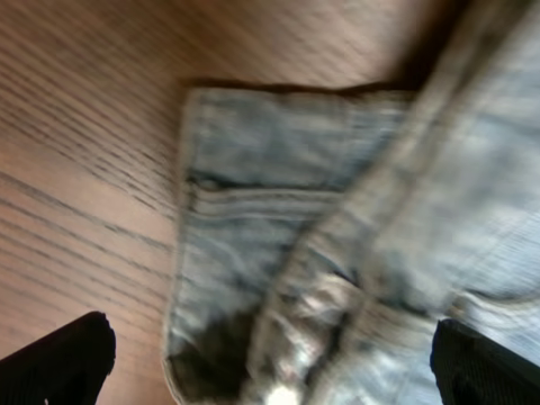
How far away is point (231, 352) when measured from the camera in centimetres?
15.7

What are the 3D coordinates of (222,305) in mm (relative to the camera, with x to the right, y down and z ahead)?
(-19, 41, 147)

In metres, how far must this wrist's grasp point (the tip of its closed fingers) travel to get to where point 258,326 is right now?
0.06

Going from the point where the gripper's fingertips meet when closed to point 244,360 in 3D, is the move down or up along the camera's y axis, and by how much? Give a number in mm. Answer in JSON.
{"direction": "down", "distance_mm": 35}

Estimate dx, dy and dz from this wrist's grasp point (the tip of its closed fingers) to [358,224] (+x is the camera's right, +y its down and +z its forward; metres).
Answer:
(0.031, -0.026, 0.034)

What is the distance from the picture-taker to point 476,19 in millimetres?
100

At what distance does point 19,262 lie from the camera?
0.13m

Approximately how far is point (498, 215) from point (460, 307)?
0.04m

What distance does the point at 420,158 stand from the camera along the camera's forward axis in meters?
0.12

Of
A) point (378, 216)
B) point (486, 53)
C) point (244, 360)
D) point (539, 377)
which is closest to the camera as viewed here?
point (539, 377)

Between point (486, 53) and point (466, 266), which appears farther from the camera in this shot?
point (466, 266)

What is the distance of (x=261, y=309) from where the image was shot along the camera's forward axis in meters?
0.15

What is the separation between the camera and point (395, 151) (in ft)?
0.38

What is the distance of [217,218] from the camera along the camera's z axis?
0.419 ft

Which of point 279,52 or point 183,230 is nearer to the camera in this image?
point 279,52

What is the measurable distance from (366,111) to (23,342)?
0.16 m

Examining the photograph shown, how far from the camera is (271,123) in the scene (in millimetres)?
112

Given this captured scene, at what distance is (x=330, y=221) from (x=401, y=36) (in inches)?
2.43

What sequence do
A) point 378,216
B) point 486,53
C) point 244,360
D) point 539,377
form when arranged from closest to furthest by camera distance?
point 539,377
point 486,53
point 378,216
point 244,360

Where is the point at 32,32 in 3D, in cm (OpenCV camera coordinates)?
(-6.4, -4.6, 9.8)

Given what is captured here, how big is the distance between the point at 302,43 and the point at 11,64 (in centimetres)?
8.1

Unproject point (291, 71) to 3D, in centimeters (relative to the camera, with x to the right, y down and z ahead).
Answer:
(0.6, -3.8, 10.5)

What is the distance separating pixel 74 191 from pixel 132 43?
0.05 m

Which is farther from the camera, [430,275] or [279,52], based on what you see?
[430,275]

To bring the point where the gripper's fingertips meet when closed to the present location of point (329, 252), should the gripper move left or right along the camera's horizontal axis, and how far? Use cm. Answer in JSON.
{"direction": "right", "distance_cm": 2.2}

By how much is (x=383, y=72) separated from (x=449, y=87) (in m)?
0.02

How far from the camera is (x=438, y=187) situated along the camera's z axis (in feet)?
0.40
